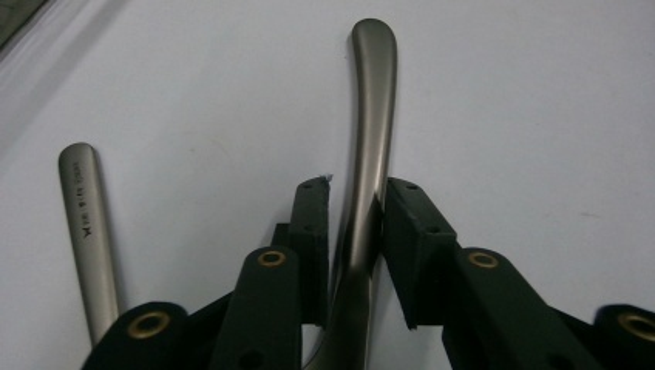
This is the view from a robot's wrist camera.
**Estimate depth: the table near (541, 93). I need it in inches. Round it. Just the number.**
5

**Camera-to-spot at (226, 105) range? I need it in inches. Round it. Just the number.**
5

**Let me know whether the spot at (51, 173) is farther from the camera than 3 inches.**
yes

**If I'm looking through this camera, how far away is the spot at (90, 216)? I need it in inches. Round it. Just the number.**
4

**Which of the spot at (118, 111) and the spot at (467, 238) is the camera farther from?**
spot at (118, 111)

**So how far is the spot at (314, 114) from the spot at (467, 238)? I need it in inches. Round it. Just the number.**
3

